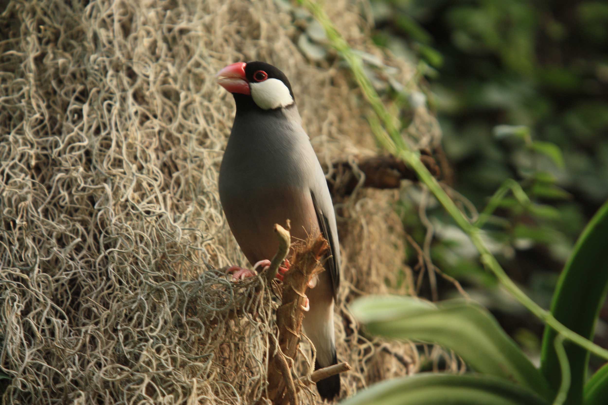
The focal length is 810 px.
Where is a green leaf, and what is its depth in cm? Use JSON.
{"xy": [451, 334], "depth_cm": 26.7}
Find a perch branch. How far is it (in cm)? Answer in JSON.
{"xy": [377, 172], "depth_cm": 39.3}
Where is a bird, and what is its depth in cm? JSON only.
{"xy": [279, 192], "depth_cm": 32.5}
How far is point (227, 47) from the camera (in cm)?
41.0
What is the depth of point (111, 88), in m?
0.354
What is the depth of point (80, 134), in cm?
34.4
